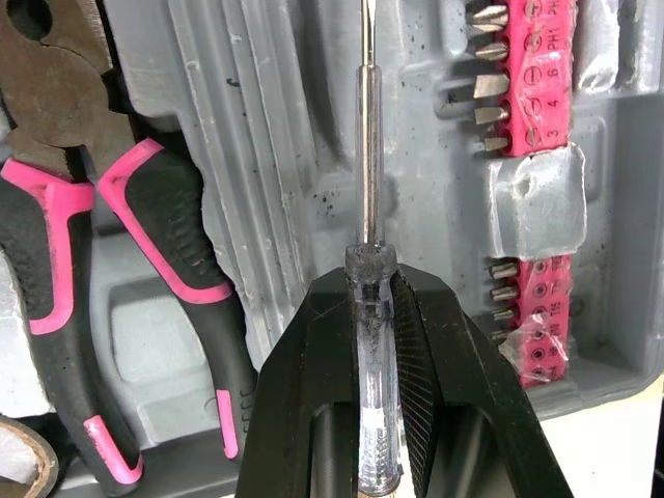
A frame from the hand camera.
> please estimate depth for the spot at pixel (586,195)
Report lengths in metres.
Approx. 0.132 m
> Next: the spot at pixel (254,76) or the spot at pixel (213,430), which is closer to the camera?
The spot at pixel (254,76)
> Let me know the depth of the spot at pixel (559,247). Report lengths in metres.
Approx. 0.121 m
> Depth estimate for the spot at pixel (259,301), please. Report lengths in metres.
Approx. 0.113 m
